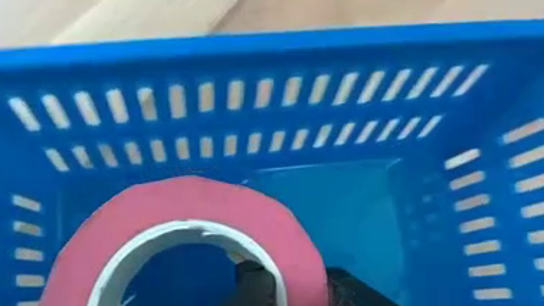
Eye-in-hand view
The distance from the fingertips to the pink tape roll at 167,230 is 3 centimeters.
